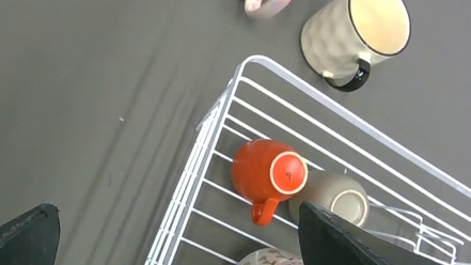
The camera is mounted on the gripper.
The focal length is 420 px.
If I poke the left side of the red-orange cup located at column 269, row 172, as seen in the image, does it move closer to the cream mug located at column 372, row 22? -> Yes.
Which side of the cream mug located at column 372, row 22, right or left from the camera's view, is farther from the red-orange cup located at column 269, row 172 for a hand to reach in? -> Right.
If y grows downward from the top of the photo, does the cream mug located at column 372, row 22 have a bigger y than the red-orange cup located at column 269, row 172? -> No.
